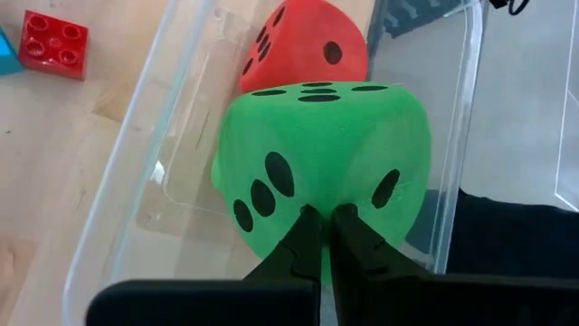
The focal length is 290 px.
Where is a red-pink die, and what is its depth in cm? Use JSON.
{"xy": [312, 45], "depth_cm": 21.7}
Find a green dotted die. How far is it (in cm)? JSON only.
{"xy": [321, 146], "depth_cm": 10.4}
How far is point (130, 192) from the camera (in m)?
0.22
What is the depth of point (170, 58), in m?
0.23
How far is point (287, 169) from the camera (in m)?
0.11
